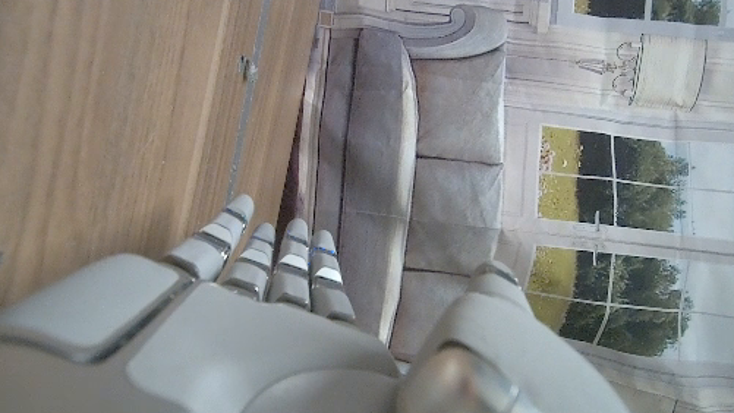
which farther the point at (179,218) or the point at (421,51)	the point at (421,51)
the point at (388,60) observed depth	587 mm
the point at (459,271) observed depth	588 mm
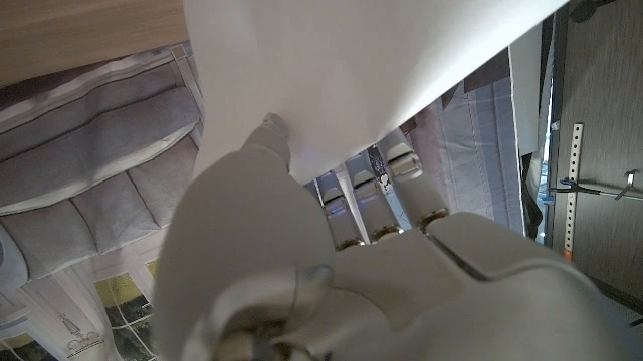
which farther the point at (439,166) or the point at (526,124)	the point at (526,124)
the point at (445,149) observed depth	637 mm
the point at (563,138) observed depth	1382 mm
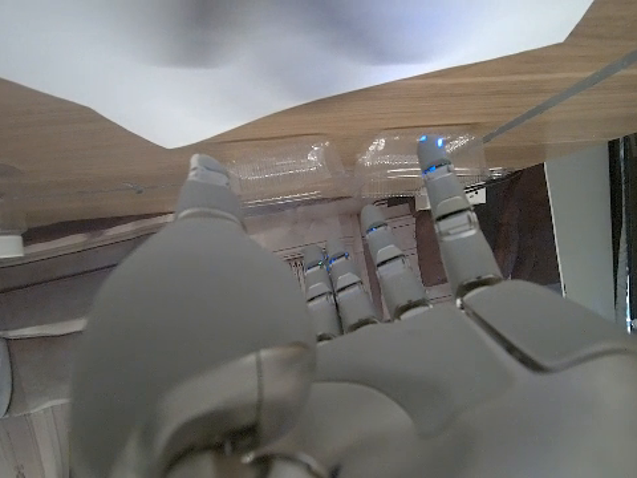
which farther the point at (362,40) or the point at (89,129)	the point at (89,129)
the point at (97,258) observed depth	697 mm
the point at (12,340) observed depth	682 mm
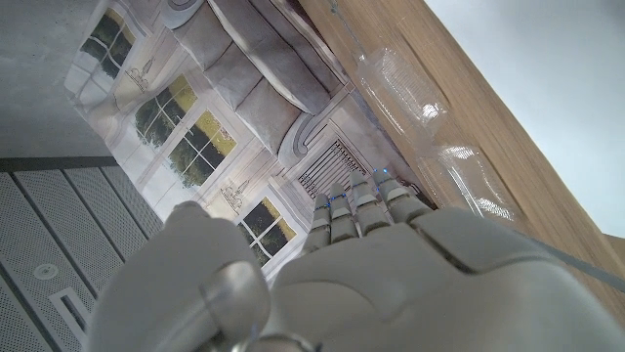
which farther the point at (429,198) or the point at (80,59)	the point at (80,59)
the point at (179,78) observed depth	802 mm
the point at (225,139) observed depth	765 mm
